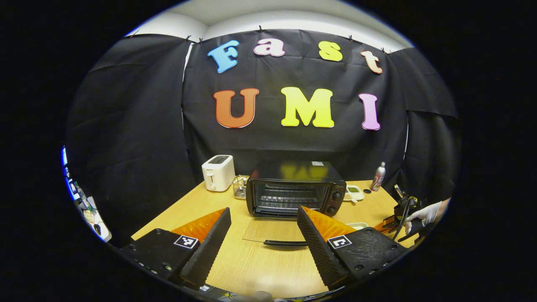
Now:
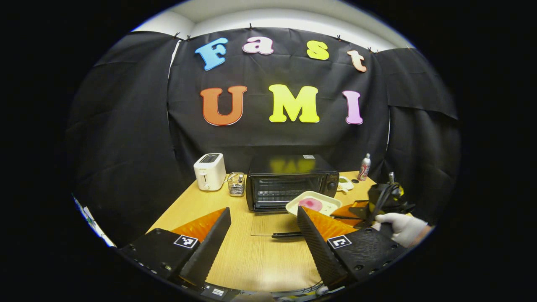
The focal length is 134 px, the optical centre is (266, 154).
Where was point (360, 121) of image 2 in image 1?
[377, 126]
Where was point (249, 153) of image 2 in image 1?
[260, 156]
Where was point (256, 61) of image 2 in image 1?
[267, 63]
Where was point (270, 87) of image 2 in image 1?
[282, 90]
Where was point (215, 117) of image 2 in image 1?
[228, 119]
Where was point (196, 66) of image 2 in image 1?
[210, 68]
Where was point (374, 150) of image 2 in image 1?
[391, 158]
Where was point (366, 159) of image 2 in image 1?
[381, 168]
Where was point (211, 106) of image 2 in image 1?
[224, 108]
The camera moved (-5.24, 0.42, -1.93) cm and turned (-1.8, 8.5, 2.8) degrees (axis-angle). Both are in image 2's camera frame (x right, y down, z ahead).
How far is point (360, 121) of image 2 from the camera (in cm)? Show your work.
Same point in image 1: (377, 126)
Lens distortion: too large to triangulate
Depth by eye ~ 76.2 cm
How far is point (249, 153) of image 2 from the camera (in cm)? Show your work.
Same point in image 1: (260, 156)
Lens distortion: small
With the camera's turn undone = (260, 156) rotated by (1.8, -8.5, -2.8) degrees = (240, 153)
Parallax in x = 240 - 249 = -9 px, too small to triangulate
Depth by eye ~ 81.5 cm
